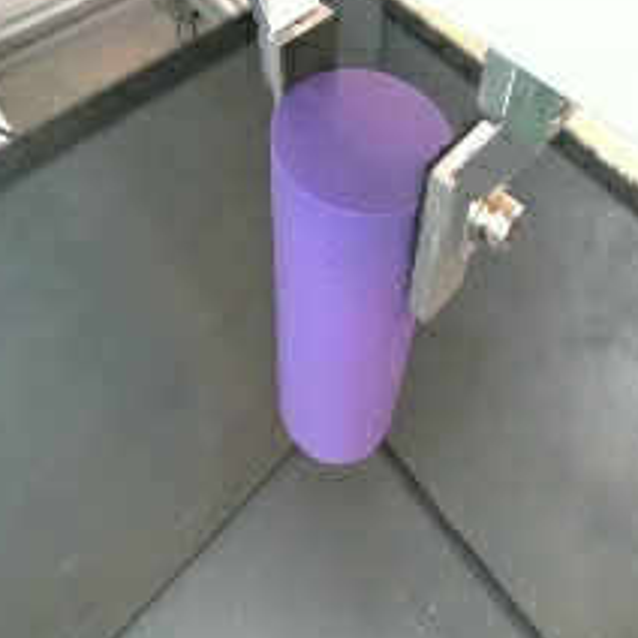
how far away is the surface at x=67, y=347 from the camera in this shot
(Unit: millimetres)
Roughly 278 mm
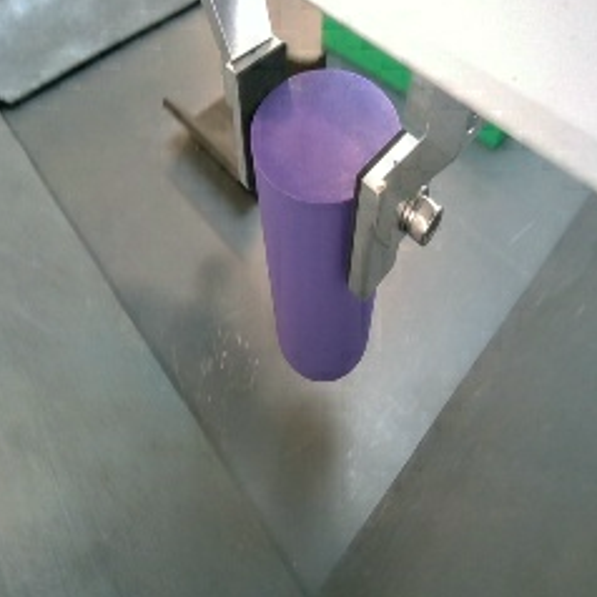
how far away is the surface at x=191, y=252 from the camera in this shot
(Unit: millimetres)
Roughly 337 mm
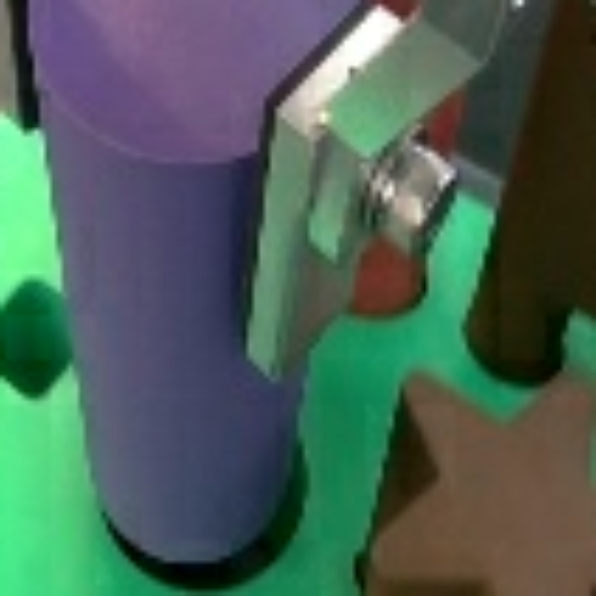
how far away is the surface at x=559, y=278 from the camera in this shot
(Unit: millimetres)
Roughly 222 mm
